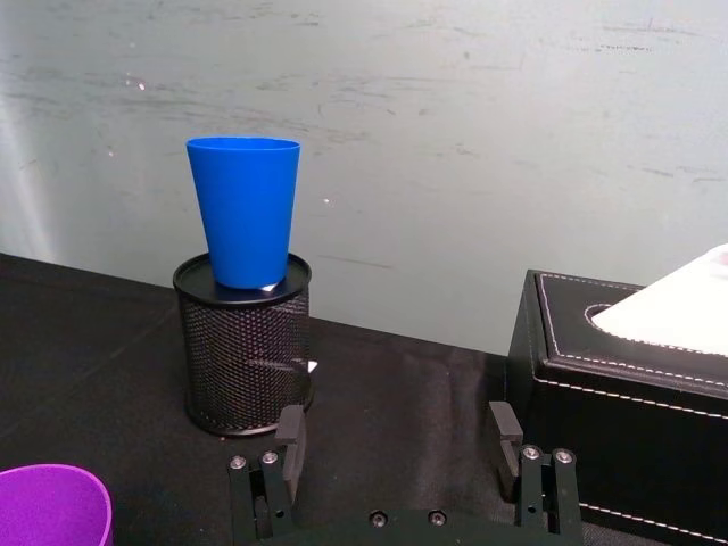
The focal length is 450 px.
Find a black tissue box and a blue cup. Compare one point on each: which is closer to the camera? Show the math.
Black tissue box: pixel (614, 387), depth ≈ 21.1 cm
Blue cup: pixel (245, 212), depth ≈ 24.2 cm
Compare the depths: 21.1 < 24.2
Closer: black tissue box
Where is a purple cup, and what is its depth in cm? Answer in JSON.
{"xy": [52, 507], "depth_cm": 16.2}
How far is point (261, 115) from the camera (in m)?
0.658
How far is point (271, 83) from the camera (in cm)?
63.5
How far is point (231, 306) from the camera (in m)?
0.246
